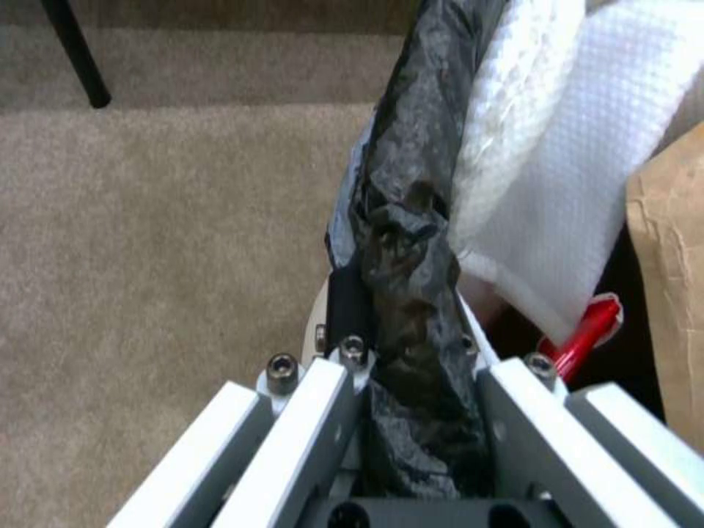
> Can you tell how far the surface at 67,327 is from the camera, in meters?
0.378 m
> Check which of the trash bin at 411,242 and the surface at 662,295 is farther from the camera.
the surface at 662,295
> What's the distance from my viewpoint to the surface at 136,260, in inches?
16.4 in
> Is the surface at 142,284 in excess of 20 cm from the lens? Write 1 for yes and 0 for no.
1
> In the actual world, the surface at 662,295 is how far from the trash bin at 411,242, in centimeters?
11.0 cm
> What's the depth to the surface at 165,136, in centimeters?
48.1 cm
